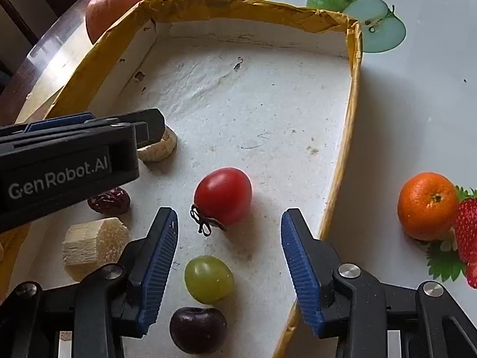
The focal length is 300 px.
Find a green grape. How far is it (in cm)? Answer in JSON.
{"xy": [210, 282], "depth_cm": 13.1}
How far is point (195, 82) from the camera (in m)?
0.225
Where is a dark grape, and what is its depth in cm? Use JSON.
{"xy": [196, 329], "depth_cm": 11.7}
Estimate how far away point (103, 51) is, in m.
0.214
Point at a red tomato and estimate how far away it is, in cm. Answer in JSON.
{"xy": [223, 193], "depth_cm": 14.7}
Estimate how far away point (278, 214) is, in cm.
15.9
